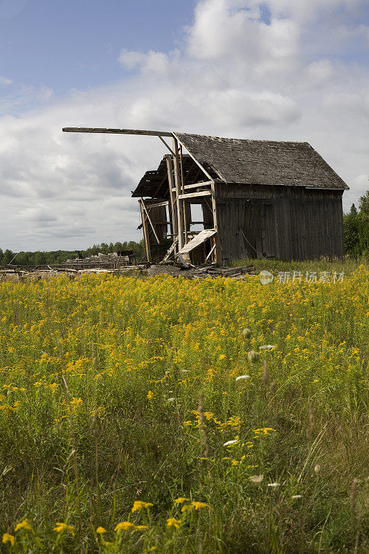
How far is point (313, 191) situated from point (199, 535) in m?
22.7

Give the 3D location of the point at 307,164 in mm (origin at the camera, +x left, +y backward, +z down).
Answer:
(-6807, -24266, -6249)

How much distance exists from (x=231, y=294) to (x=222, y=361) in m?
5.50

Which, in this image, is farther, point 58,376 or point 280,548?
point 58,376

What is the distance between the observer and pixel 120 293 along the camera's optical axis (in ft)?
34.6

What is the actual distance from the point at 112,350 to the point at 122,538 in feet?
9.11

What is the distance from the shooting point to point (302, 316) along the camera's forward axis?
7582mm

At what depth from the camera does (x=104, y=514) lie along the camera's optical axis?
9.14ft

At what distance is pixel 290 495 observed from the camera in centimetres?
285

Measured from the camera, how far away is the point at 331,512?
9.23 ft

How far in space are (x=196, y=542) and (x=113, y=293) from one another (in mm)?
8494

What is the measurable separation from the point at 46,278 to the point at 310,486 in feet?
54.1

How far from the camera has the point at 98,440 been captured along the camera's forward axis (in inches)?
138

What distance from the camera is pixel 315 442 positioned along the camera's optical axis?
3.39m

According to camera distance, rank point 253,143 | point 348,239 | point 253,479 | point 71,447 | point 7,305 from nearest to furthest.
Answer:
point 253,479 < point 71,447 < point 7,305 < point 253,143 < point 348,239

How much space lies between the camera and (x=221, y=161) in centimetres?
2114

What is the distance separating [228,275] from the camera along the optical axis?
1697 centimetres

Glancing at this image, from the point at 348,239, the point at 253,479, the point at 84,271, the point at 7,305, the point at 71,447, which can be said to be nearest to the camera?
the point at 253,479

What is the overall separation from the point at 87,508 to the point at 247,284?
8888mm

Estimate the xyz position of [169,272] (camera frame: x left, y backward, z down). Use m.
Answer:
(0.64, -19.16, -0.20)

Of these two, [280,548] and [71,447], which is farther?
[71,447]

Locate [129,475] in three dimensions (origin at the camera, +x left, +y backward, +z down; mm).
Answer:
(398, -3143, 1427)

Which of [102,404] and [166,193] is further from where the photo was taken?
[166,193]
